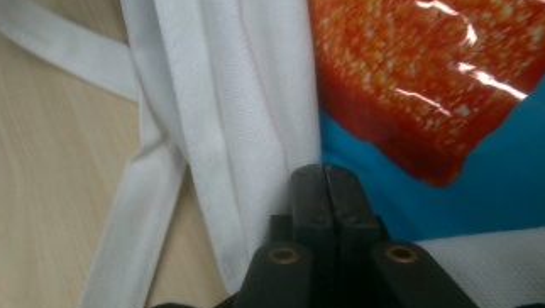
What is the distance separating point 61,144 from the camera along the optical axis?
0.178 meters

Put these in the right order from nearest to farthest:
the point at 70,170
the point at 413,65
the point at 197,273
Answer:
the point at 413,65
the point at 197,273
the point at 70,170

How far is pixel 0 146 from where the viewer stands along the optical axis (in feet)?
0.591

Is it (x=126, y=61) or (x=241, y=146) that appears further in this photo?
(x=126, y=61)

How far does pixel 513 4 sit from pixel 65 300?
7.24 inches

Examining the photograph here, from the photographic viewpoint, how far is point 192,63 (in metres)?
0.105

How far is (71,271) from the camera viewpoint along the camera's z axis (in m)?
0.156

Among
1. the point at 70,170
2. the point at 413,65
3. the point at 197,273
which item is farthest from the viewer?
the point at 70,170

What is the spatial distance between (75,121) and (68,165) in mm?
23

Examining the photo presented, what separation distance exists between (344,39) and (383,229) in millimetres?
59

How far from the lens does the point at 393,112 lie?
10.0 centimetres

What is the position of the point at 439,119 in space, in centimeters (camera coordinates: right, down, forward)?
(4.2, -0.9, 9.1)

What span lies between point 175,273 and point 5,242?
0.078m

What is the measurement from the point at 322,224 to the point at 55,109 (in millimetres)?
165

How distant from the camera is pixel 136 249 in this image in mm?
157

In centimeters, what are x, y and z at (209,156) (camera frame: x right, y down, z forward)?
(-1.8, 0.1, 10.8)

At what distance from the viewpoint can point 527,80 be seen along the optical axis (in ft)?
0.264

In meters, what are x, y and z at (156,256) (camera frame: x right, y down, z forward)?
(-0.049, 0.043, 0.155)

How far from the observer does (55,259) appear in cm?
15.8

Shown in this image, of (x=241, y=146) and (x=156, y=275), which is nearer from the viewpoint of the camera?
(x=241, y=146)

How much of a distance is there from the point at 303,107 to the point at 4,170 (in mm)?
155

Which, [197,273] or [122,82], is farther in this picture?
[122,82]

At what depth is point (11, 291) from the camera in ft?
0.507
